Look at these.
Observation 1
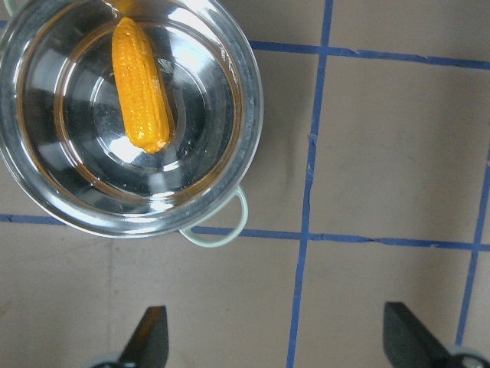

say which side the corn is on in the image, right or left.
left
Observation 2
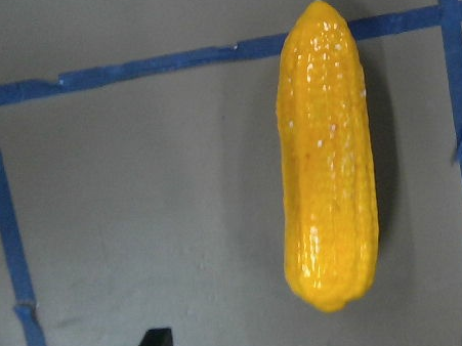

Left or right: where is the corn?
right
